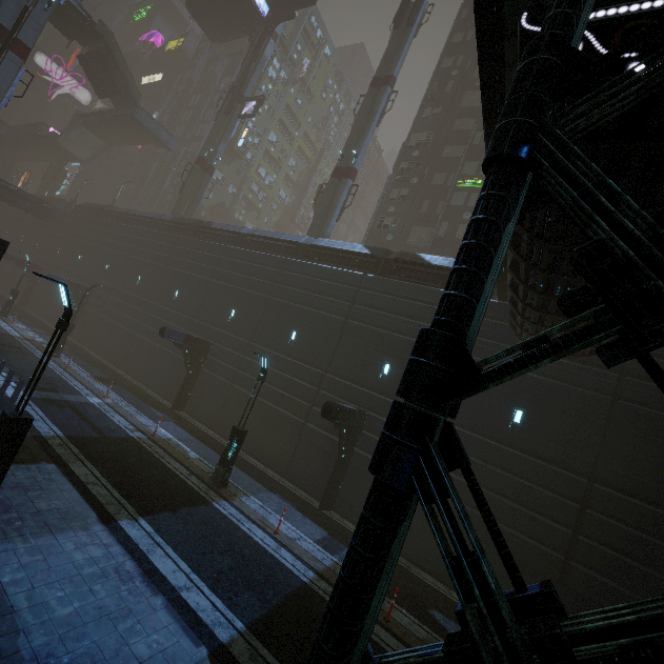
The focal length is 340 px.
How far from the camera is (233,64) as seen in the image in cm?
5280

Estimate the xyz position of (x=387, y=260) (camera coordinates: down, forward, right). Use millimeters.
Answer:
(-4046, 19058, 3160)

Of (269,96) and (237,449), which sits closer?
(237,449)

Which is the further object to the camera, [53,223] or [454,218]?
[53,223]

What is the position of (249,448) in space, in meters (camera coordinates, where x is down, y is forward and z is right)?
(6.71, 19.33, -4.71)

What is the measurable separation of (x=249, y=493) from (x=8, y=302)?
29.3m

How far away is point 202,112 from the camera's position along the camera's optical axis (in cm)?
5181

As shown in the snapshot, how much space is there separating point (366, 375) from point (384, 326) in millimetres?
2676

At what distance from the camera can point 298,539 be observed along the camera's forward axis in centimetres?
1229

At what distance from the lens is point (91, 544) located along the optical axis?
820cm

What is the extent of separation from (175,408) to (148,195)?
44514mm

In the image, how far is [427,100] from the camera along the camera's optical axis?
108ft

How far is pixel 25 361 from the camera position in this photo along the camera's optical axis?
19646mm

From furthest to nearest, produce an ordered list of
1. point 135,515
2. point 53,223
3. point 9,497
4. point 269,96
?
point 269,96
point 53,223
point 135,515
point 9,497

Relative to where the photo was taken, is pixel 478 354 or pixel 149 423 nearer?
pixel 478 354

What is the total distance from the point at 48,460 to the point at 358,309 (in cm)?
1413

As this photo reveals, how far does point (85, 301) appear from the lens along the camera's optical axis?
31694 millimetres

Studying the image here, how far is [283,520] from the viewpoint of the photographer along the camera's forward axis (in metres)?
13.2

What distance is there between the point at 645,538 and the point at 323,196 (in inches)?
1071

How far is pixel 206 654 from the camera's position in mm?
6654

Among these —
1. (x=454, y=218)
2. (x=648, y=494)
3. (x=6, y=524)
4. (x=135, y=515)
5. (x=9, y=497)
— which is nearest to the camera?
(x=6, y=524)

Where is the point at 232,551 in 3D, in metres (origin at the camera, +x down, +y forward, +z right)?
(6.58, 10.06, -2.99)

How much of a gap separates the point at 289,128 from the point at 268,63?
9966mm
